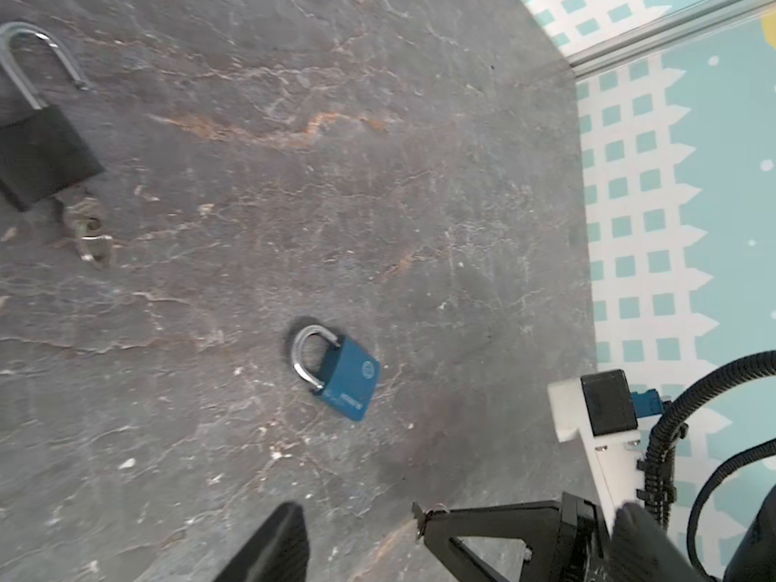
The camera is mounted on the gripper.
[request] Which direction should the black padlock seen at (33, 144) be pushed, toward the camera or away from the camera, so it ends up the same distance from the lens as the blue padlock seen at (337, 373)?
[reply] away from the camera
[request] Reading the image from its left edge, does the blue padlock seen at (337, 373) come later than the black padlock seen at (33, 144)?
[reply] yes
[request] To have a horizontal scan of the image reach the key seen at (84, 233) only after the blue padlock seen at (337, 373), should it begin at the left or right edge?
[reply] right
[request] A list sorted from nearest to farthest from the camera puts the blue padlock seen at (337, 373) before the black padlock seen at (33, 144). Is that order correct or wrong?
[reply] wrong
